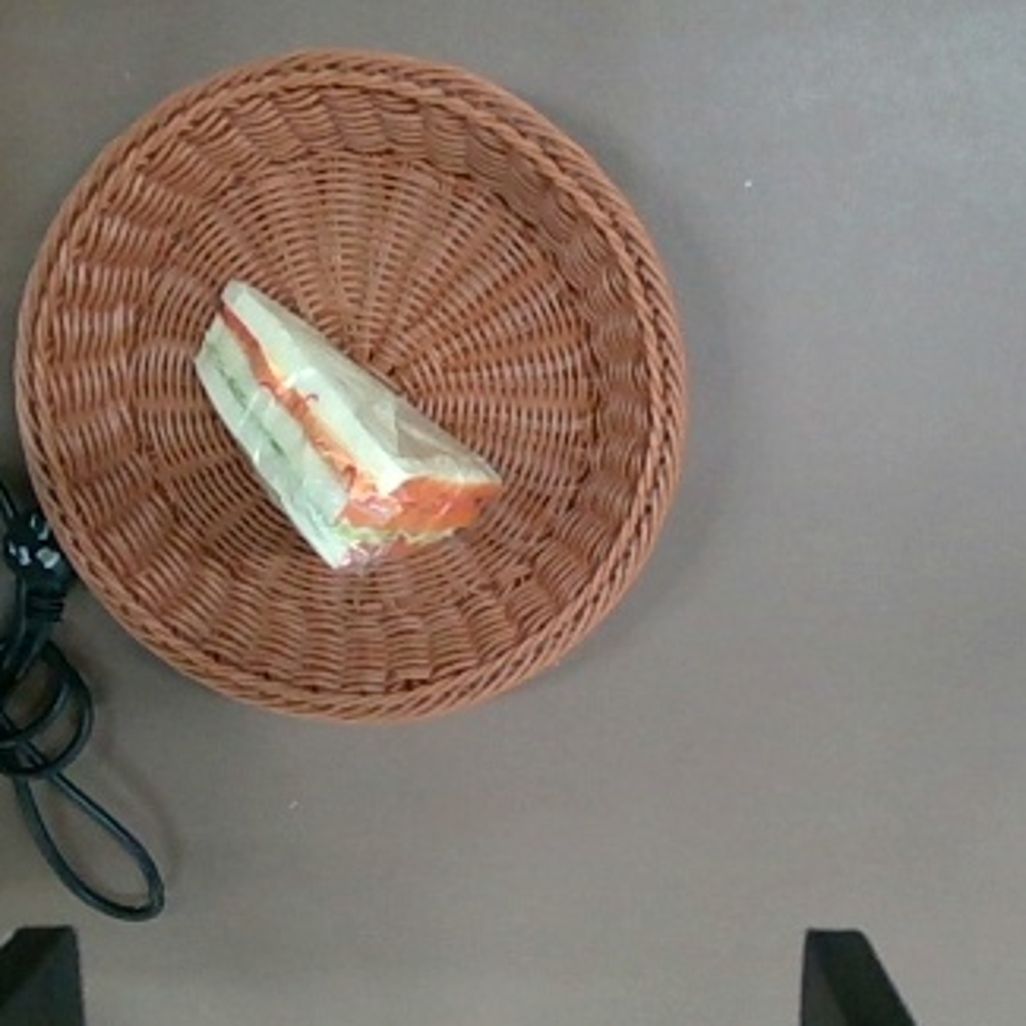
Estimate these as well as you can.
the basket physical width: 28.9cm
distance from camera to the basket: 55.0cm
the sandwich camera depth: 48.4cm
